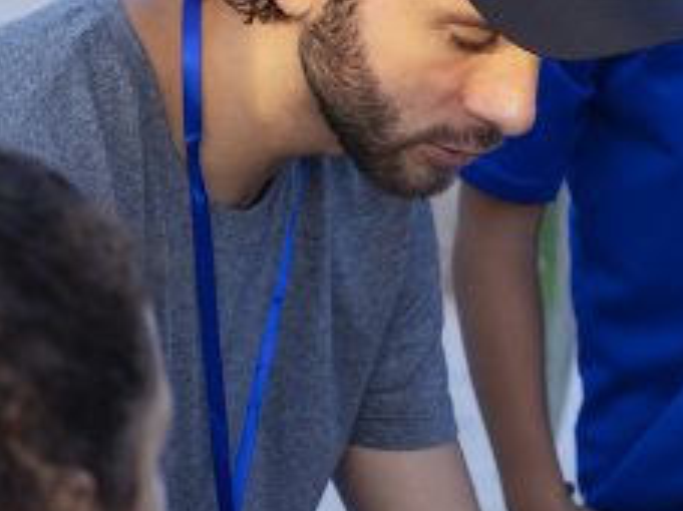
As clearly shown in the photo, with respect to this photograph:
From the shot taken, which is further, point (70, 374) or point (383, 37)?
point (383, 37)

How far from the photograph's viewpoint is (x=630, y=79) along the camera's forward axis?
126 inches

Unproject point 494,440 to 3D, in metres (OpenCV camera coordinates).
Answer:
(0.18, 0.22, 3.31)

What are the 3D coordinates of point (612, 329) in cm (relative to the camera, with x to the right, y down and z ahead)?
(33, 9, 335)

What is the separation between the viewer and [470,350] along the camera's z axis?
3.33 m

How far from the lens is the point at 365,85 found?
257 cm

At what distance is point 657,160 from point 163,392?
157 centimetres

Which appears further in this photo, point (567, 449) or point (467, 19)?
point (567, 449)

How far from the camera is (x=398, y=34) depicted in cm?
259

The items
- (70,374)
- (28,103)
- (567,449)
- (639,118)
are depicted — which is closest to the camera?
(70,374)

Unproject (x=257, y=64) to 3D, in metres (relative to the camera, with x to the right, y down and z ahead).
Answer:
(-0.08, -0.18, 2.59)

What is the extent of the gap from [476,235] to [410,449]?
54 cm

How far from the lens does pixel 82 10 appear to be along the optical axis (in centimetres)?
256

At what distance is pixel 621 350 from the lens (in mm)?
3328

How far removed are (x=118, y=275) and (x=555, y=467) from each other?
1672 mm

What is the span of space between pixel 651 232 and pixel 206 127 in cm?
83

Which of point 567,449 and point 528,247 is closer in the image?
point 528,247

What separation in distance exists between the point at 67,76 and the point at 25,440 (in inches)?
37.9

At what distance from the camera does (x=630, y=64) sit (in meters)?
3.19

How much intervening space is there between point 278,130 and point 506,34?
254 mm

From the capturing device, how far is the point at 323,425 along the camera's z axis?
277 centimetres

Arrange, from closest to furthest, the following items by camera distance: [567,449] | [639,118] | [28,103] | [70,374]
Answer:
1. [70,374]
2. [28,103]
3. [639,118]
4. [567,449]

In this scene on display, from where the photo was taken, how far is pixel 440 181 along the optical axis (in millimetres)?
2599
